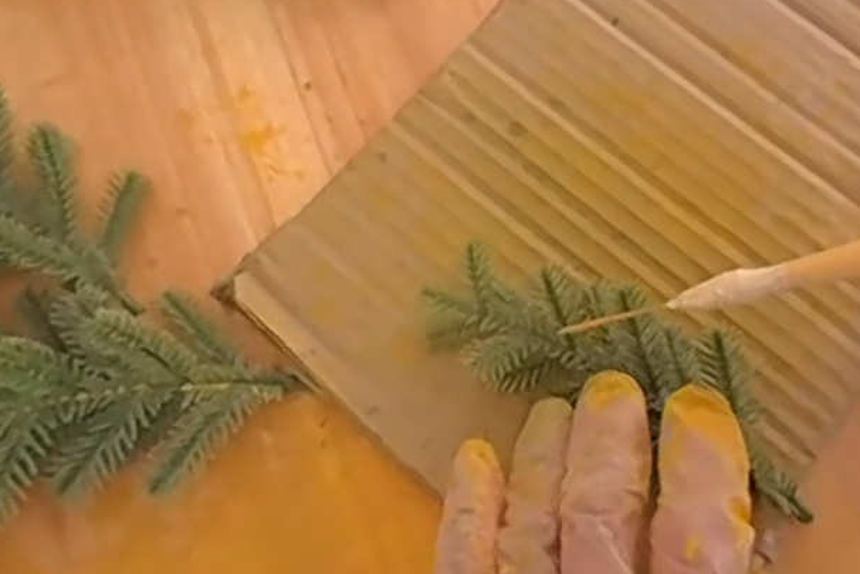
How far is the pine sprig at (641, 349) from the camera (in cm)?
26.3
